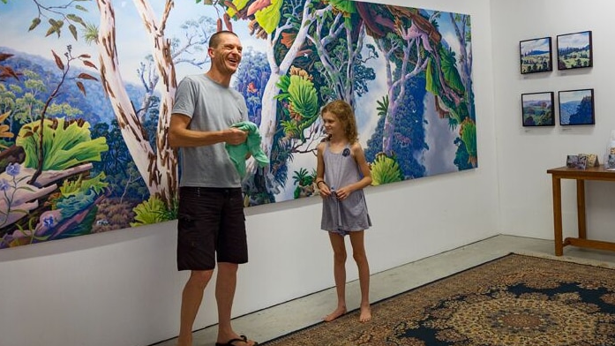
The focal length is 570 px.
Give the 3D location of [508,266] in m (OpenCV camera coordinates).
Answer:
(1.60, 0.74, 4.46)

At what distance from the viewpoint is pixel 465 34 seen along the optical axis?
5306 mm

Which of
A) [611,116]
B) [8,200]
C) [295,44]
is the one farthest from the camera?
[611,116]

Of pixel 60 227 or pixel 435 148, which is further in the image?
pixel 435 148

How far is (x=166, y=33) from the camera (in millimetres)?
3319

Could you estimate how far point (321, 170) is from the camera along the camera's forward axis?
11.6 ft

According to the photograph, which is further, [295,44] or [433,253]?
[433,253]

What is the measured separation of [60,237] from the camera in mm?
2951

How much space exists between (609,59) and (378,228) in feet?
8.20

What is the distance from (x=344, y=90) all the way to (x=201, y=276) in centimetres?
192

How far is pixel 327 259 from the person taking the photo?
4.24 m

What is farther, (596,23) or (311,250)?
(596,23)

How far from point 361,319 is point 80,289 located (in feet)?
5.28

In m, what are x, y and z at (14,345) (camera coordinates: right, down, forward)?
(-1.45, 0.85, 2.84)

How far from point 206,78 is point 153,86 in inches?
14.7

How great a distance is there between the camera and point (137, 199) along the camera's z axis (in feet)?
10.5

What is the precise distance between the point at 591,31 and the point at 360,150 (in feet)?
9.49

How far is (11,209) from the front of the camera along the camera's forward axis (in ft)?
9.20

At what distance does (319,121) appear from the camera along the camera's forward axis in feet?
13.4

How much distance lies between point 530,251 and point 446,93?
5.23ft

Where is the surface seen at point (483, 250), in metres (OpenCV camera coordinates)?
(1.60, 0.70, 5.13)

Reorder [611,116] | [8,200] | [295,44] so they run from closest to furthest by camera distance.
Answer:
1. [8,200]
2. [295,44]
3. [611,116]

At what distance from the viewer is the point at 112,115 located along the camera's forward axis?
10.2 ft
